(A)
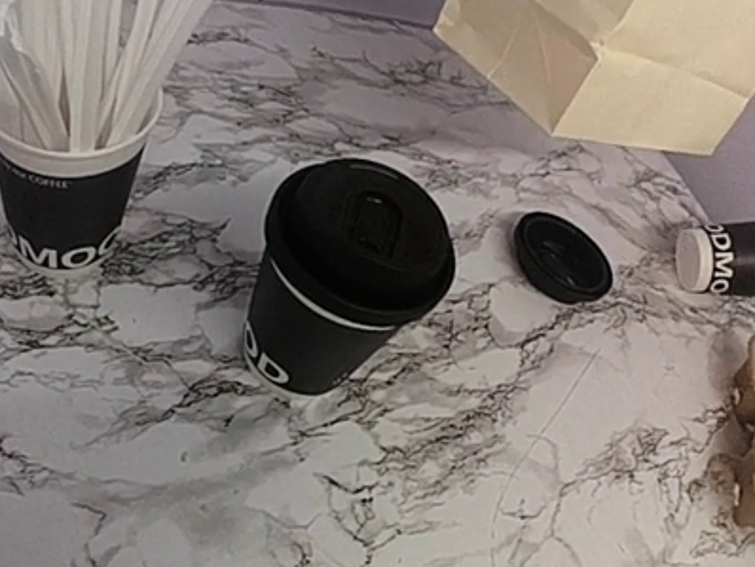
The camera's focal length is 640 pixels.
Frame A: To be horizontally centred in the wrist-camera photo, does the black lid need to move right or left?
left
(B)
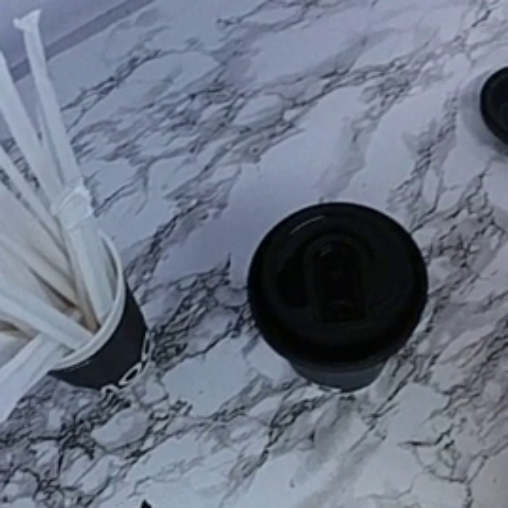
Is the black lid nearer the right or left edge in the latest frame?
right
